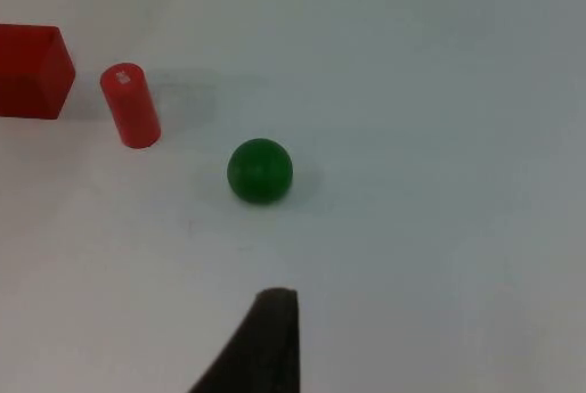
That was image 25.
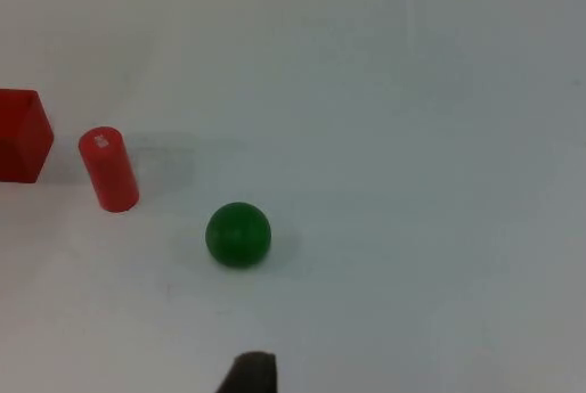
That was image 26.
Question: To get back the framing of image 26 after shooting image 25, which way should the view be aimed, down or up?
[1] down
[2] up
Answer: 2

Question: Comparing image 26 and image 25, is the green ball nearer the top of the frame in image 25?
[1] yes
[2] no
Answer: 1

